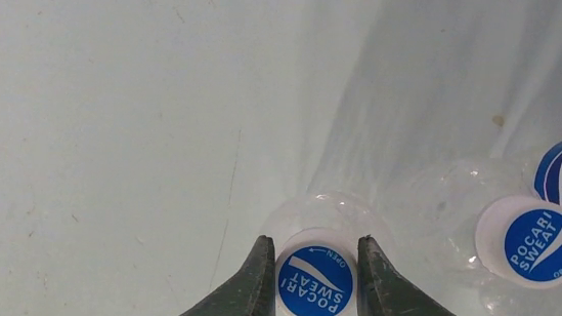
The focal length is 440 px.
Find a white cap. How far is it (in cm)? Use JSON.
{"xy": [527, 231], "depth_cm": 14.5}
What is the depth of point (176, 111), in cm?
35.4
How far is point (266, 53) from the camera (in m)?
0.356
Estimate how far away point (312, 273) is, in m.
0.134
